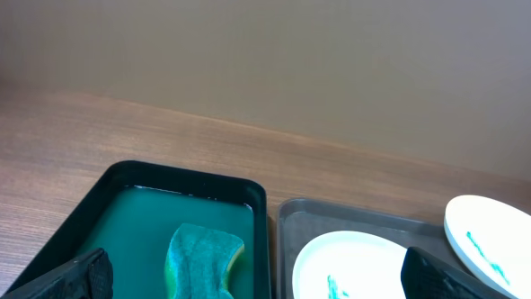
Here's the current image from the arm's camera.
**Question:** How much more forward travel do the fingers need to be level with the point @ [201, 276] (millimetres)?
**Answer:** 105 mm

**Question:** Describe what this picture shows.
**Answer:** A wooden table against a plain wall holds a black-rimmed tray with a green bottom and a crumpled teal cloth-like item in it, next to a grey tray with a white round item marked in teal, and another similar white item sits to the right, with dark gripper fingers at the lower edges.

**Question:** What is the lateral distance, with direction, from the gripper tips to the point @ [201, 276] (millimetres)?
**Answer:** 46 mm to the left

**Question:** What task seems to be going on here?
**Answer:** It looks like a gripper is moving or sorting items between two trays, though the photo alone doesn't make it certain.

